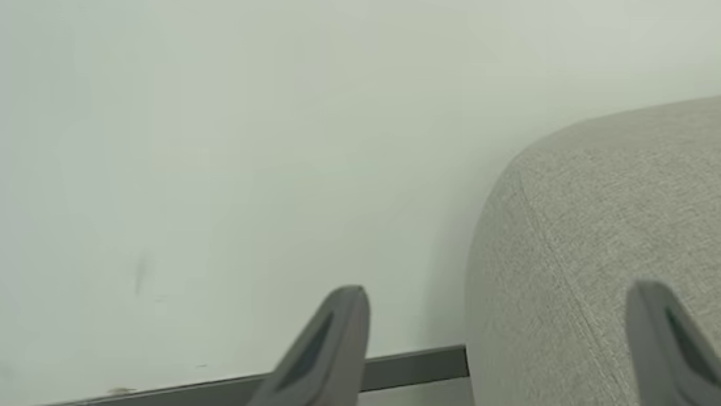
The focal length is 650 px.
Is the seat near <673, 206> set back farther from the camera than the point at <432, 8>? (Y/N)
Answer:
N
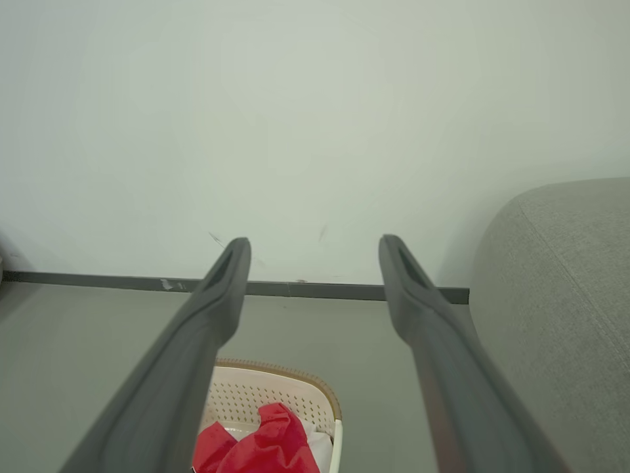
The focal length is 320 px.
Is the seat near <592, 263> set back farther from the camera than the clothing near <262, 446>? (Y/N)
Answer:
N
